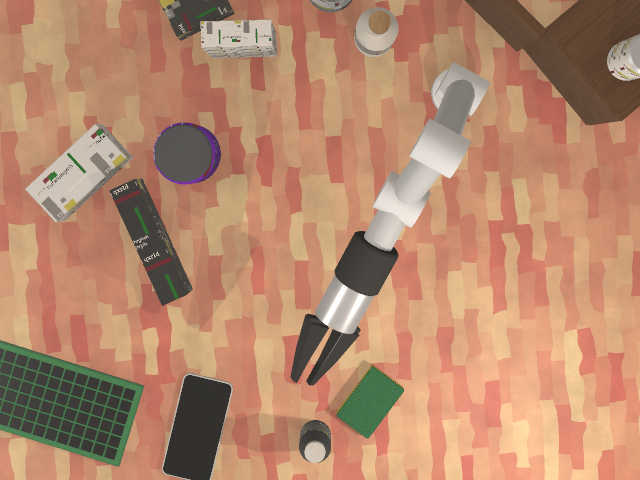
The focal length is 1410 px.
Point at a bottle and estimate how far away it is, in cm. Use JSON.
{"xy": [375, 32], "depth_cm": 190.7}
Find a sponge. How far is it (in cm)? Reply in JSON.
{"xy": [370, 401], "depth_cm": 213.7}
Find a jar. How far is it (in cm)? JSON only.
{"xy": [186, 153], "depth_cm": 200.6}
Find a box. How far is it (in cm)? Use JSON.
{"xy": [79, 173], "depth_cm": 206.8}
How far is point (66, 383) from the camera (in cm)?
214.6
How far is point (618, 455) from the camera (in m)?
2.17
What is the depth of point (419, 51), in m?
2.13
